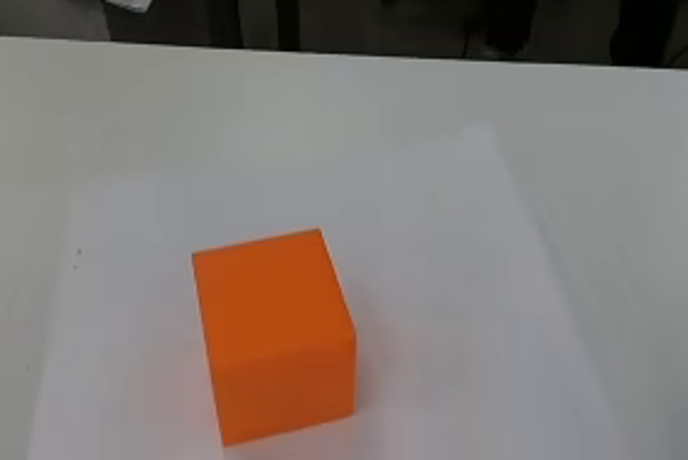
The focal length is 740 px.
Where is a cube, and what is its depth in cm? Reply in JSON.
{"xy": [276, 333], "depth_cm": 41.9}
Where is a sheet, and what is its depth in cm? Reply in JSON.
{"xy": [463, 291], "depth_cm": 53.6}
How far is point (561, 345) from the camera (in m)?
0.50
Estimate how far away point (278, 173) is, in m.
0.63
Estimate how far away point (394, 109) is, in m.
0.69
